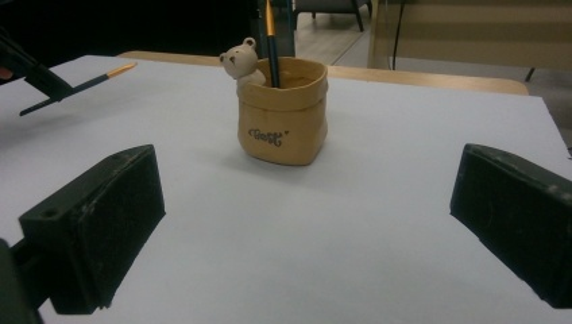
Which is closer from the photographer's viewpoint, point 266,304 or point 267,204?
point 266,304

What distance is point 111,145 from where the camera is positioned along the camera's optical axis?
1.073 feet

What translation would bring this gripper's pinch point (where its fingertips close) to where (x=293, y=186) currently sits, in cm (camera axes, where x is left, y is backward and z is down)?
(0.2, -13.5, 1.4)

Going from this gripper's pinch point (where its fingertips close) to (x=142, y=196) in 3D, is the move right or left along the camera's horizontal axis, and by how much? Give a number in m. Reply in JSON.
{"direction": "left", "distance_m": 0.047}

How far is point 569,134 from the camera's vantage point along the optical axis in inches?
55.62

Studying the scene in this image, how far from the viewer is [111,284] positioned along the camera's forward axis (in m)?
0.07

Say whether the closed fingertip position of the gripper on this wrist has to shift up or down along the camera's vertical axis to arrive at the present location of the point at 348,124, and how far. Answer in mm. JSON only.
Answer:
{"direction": "up", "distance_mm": 47}

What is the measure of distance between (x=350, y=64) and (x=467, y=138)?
90.39 inches

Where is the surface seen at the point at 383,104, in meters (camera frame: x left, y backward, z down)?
(-0.117, -0.350, -0.069)

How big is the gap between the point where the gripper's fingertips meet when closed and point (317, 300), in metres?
0.09

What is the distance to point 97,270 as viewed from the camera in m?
0.06

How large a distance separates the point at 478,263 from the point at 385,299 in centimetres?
6.3

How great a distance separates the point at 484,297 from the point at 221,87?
1.272ft

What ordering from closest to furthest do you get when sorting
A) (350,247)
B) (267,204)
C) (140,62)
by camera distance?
(350,247), (267,204), (140,62)

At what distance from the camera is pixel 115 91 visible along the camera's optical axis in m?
0.46

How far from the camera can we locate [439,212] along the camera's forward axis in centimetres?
21.0

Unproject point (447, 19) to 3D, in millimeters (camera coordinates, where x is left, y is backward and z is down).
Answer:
(-717, -1291, -632)

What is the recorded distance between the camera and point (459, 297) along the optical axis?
16.0 cm

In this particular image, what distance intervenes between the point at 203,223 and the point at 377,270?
129mm

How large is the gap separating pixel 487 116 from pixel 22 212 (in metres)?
0.45

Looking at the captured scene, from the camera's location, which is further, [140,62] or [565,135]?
[565,135]

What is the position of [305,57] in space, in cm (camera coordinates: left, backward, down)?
(-17.9, -262.5, -93.6)

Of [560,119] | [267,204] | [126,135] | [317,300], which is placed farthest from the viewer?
[560,119]

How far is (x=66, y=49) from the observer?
1.17m

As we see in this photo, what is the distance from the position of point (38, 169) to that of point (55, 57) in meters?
1.13

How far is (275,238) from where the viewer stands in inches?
8.10

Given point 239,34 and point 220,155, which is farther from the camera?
point 239,34
